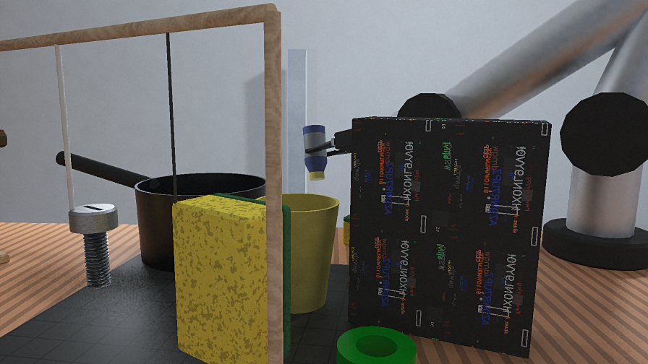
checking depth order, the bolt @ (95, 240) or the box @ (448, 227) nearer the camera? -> The bolt is closer to the camera.
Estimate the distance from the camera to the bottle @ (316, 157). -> Around 868 millimeters.
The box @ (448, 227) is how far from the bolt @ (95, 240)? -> approx 267 millimeters
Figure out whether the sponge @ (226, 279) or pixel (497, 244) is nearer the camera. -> The sponge @ (226, 279) is the nearer one.
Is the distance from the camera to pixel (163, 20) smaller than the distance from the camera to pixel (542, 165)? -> Yes.
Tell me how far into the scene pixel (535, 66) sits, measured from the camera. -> Estimated at 611 millimeters.
